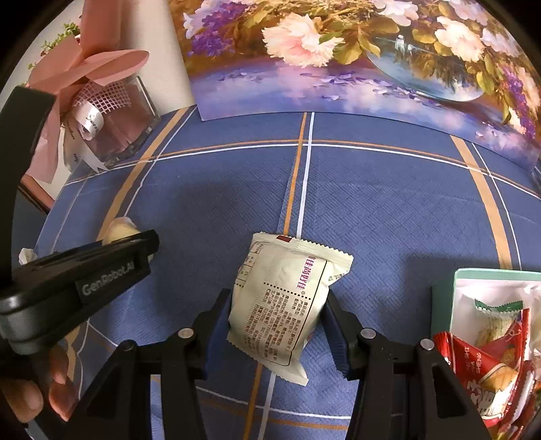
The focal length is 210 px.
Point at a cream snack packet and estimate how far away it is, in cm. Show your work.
Position in the image: (281, 271)
Endpoints: (233, 285), (319, 317)
Apparent size = √((319 - 233)² + (317 - 285)²) = 92 px
True size ≈ 5.0 cm
Distance from the camera = focal length × true size / apparent size = 210 × 5.0 / 92 = 11.4 cm
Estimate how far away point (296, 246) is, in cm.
12.2
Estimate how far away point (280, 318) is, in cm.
10.1
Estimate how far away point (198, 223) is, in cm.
17.1
